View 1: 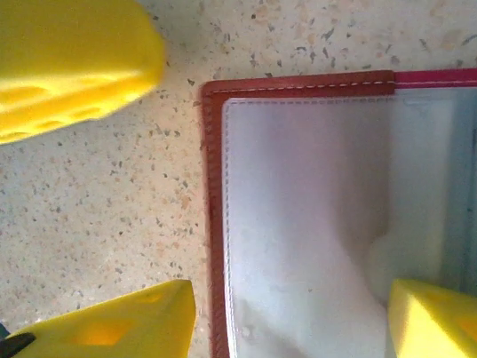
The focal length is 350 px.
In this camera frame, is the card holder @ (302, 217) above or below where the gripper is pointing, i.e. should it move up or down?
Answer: up
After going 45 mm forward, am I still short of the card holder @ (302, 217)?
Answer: no
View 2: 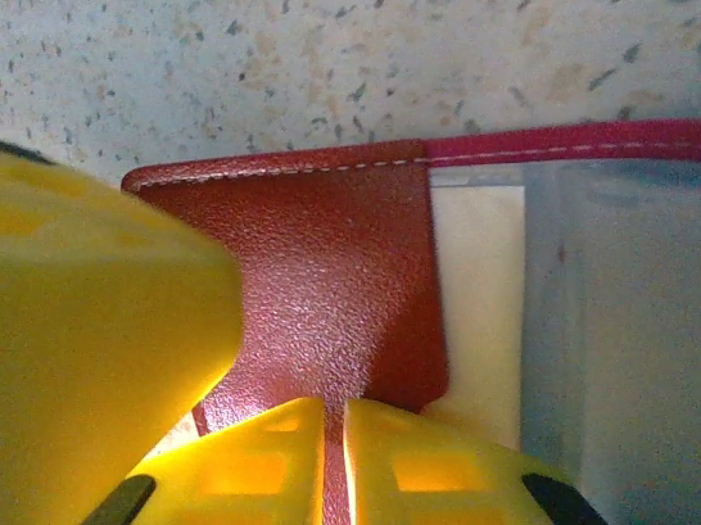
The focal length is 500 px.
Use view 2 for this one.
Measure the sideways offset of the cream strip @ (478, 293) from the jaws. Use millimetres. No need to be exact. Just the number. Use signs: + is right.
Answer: 22
